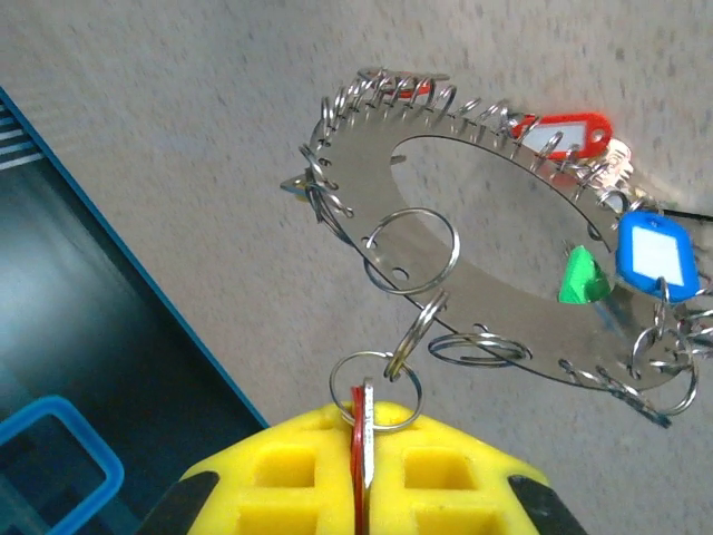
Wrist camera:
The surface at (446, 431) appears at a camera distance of 7.5 centimetres.
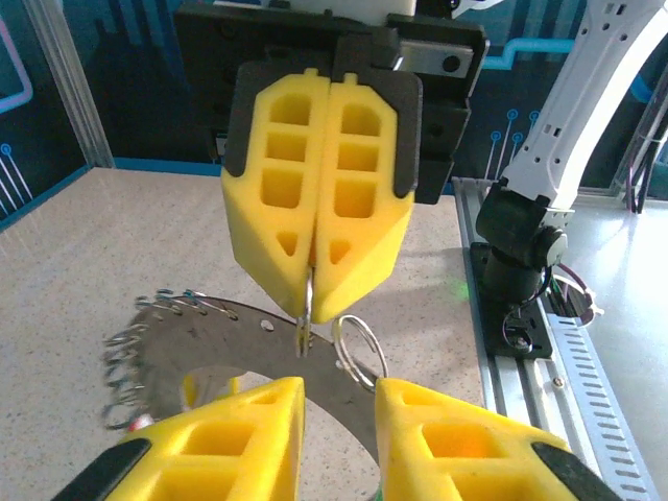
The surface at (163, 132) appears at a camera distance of 81.1 centimetres.
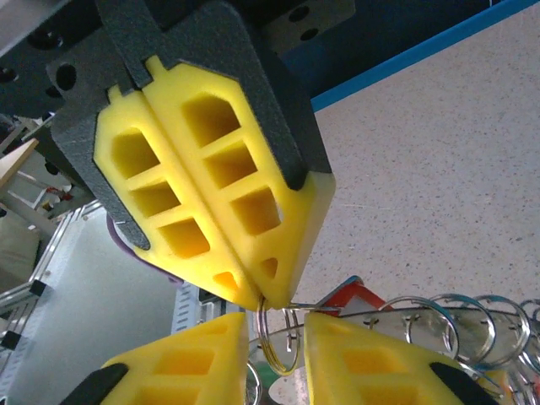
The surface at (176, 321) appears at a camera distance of 46.3 centimetres.
